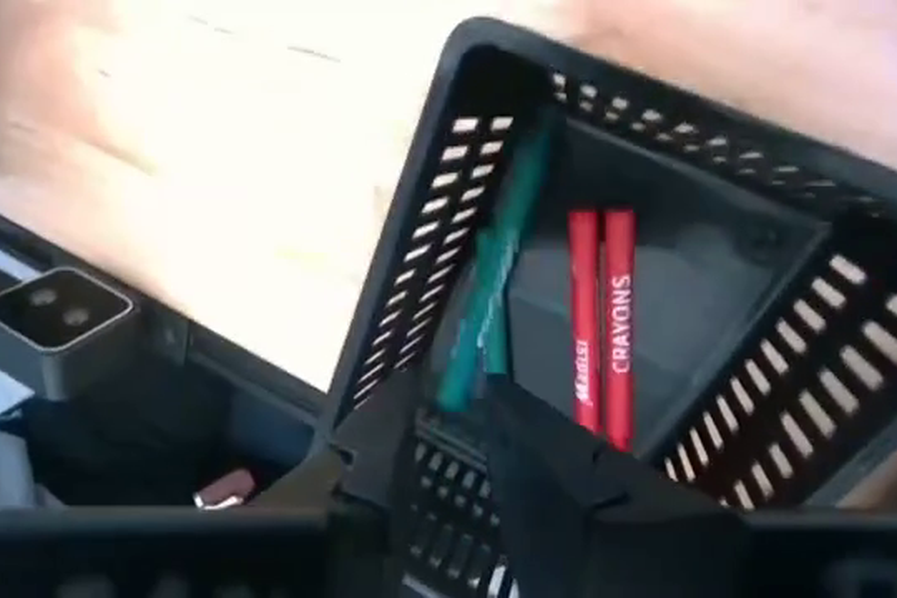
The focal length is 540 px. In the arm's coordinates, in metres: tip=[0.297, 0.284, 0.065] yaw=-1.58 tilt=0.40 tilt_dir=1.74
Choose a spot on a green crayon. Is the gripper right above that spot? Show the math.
Green crayon: at (489, 299)
Spot straight below the gripper: (525, 270)
Error right in the picture ≈ -0.009 m
Error up in the picture ≈ -0.009 m
Picture right, in the arm's axes = (cos(yaw), sin(yaw)) = (cos(-1.58), sin(-1.58)) = (-0.009, -1.000)
Picture up, in the arm's axes = (-sin(yaw), cos(yaw)) = (1.000, -0.009)
Move = error right * picture right + error up * picture up = -0.009 * (-0.009, -1.000) + (-0.009) * (1.000, -0.009) = (-0.009, 0.009) m
Target = tip + move = (0.297, 0.284) + (-0.009, 0.009) = (0.288, 0.293) m
Length of the move = sqrt((-0.009)^2 + 0.009^2) = 0.013 m
Lined up (within 0.02 m)? 0.013 < 0.02, so yes
